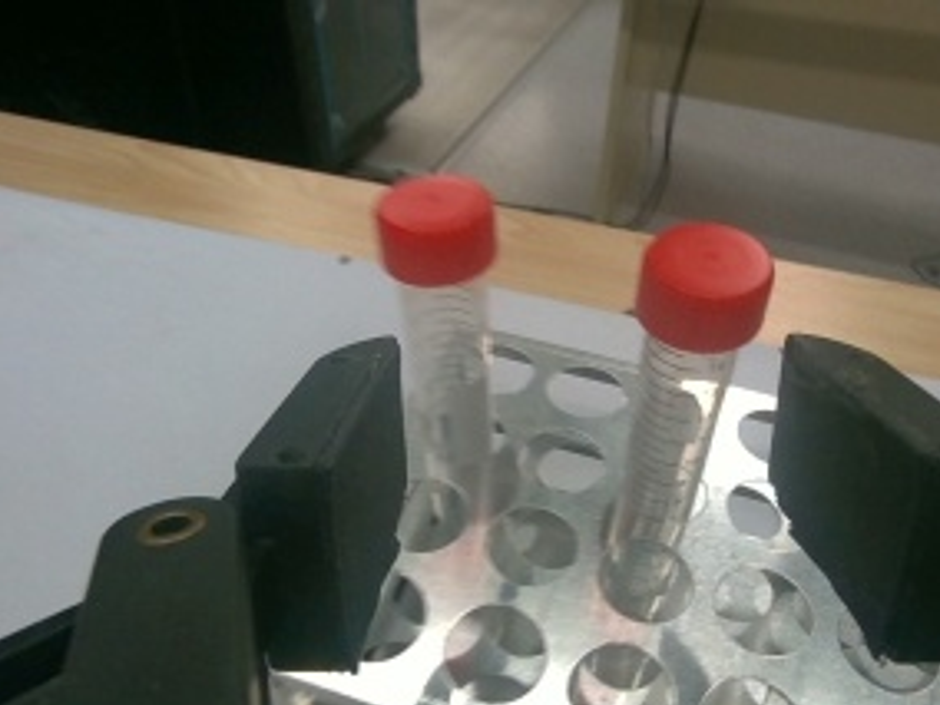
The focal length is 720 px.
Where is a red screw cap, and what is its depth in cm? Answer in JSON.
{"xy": [435, 216], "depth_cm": 12.0}
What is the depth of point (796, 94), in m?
1.301
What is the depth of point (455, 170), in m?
1.802
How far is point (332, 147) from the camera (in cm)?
153.9
